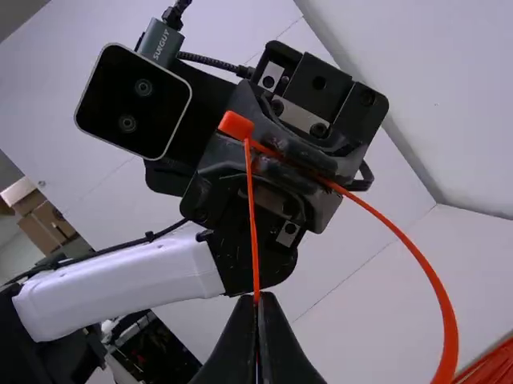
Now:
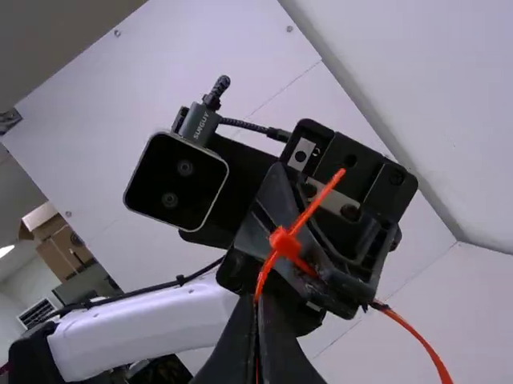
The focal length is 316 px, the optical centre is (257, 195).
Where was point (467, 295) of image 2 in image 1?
[444, 254]
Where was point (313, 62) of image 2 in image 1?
[294, 19]
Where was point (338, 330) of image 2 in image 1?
[318, 291]
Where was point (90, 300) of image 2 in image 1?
[58, 261]
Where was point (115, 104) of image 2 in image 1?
[83, 66]
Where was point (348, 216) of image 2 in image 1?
moved
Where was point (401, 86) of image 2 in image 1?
[383, 43]
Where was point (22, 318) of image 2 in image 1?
hidden
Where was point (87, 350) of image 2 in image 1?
[53, 314]
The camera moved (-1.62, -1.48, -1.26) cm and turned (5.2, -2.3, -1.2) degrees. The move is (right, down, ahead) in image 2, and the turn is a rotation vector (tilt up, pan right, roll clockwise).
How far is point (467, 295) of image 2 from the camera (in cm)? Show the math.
In image 1: (444, 254)
Lens distortion: small
Corrected for the turn = (444, 254) rotated by (-5.2, 2.3, 1.2) degrees = (464, 290)
Parallax in y = 290 - 295 = -5 px, too small to triangulate
Depth by eye ~ 65.9 cm
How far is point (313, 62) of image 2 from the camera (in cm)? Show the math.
In image 1: (294, 19)
Lens distortion: small
Corrected for the turn = (294, 19) rotated by (-5.2, 2.3, 1.2) degrees = (308, 55)
Parallax in y = 55 - 62 = -7 px, too small to triangulate
Depth by eye ~ 80.1 cm
